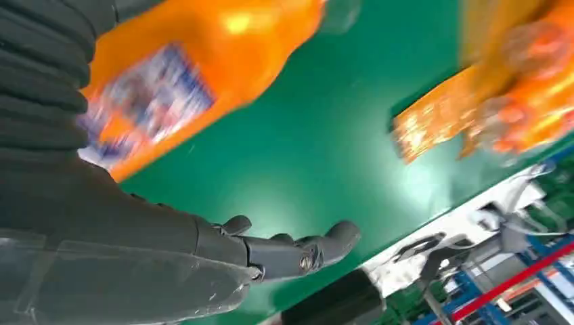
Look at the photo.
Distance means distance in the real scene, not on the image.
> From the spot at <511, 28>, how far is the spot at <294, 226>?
My estimate is 37.3 cm.
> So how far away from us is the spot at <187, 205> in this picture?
The spot at <187, 205> sits about 34.0 cm away.
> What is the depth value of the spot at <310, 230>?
Somewhere near 49.2 cm.
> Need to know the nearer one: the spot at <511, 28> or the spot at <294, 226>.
I'd say the spot at <511, 28>.
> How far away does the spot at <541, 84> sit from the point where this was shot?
The depth is 33.4 cm.
